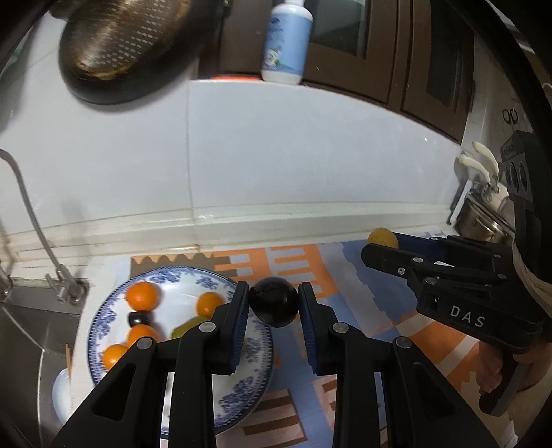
### To place the blue-rimmed plate at (238, 392) at the small yellow fruit at (382, 237), which direction across the image would it travel, left or right?
Right.

### Direction in the image for moving the blue-rimmed plate at (238, 392) to the dark round fruit at (273, 297)? Answer up or down.
Up.

### The dark round fruit at (273, 297) narrower than 38 millimetres?
Yes.

### With respect to the camera, is the dark round fruit at (273, 297) moved farther or closer when it's brought to the blue-rimmed plate at (238, 392)?
Farther.

### Where is the blue-rimmed plate at (238, 392) vertically in the frame compared to the small yellow fruit at (382, 237), up or down?
Down.

### When the dark round fruit at (273, 297) is moved to the small yellow fruit at (382, 237), does it go right or left in the photo?
Right.

### Taking the small yellow fruit at (382, 237) as the reference, is the dark round fruit at (273, 297) farther or closer from the camera's point of view?
Closer.

